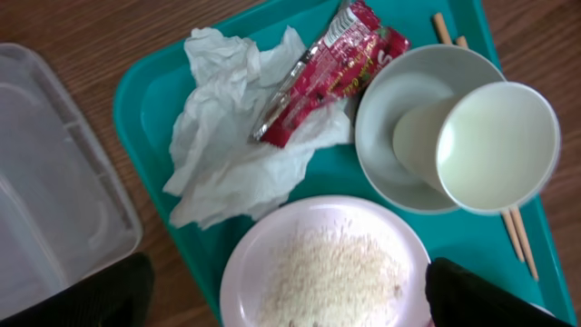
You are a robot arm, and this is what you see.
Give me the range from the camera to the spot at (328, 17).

Maybe 237 mm.

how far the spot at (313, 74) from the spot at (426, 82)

I get 96 mm.

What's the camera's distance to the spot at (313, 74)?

The depth is 217 mm.

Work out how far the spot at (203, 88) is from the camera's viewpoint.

Approximately 221 mm.

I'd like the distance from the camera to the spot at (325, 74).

It's about 217 mm away.

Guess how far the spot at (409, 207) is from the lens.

Its depth is about 218 mm.

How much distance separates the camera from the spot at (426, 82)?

I'd estimate 239 mm.

